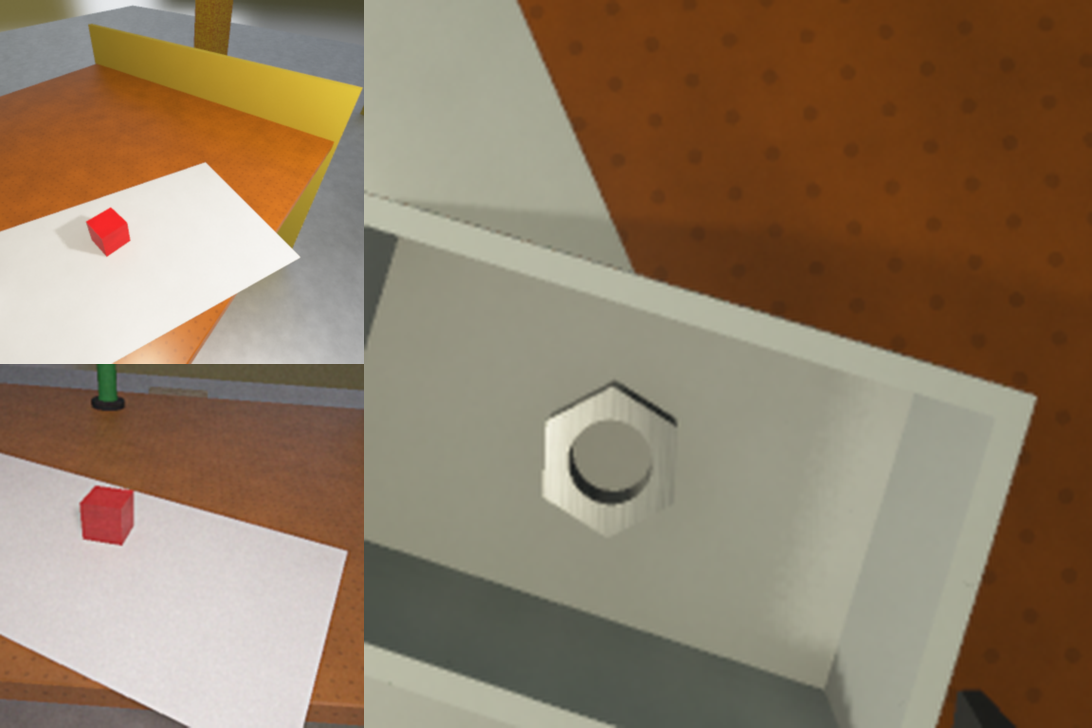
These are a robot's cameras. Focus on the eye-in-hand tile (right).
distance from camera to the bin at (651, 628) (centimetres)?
34.6 cm.
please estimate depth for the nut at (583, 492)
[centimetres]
32.3 cm.
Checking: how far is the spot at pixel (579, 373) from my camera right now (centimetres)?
33.8 cm.
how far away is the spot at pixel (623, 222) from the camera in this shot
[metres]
0.338 m.
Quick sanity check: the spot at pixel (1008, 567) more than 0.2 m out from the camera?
Yes.
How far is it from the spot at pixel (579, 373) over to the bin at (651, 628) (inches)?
3.2 in.
